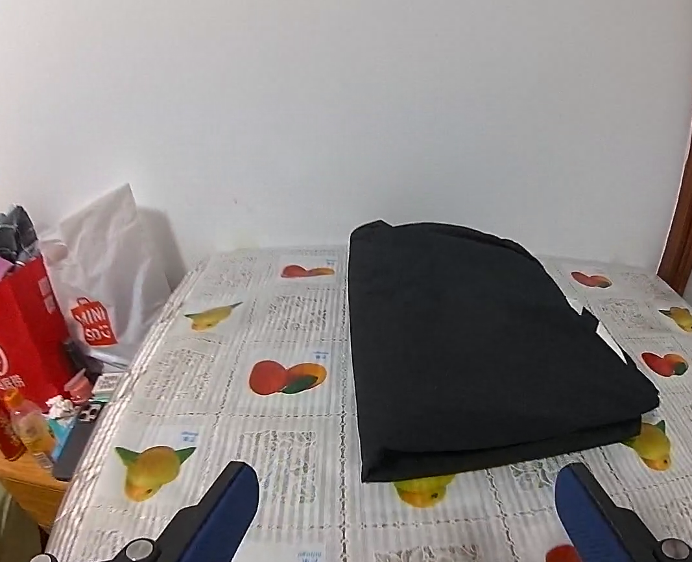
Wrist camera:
Question: Depth to the spot at (438,380), please. Answer in inches. Return JSON.
Answer: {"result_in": 12.7}

Question: Estimate the camera's range to the spot at (87,492). Answer in inches. Return JSON.
Answer: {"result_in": 10.5}

Question: From the camera, how far is the spot at (269,539) (inches)? Return JSON.
Answer: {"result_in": 9.3}

Question: Check: the spot at (636,152) nearer than 10 in to camera? Return JSON.
Answer: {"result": false}

Question: How far off is the spot at (636,152) from the spot at (269,539) (inches)? Return JSON.
Answer: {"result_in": 31.3}

Question: From the camera's point of view, is the spot at (214,102) more than 30 in away? Return JSON.
Answer: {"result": false}

Question: Could you estimate how far the spot at (623,437) is from the camera (inches)? Return JSON.
Answer: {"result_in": 11.2}

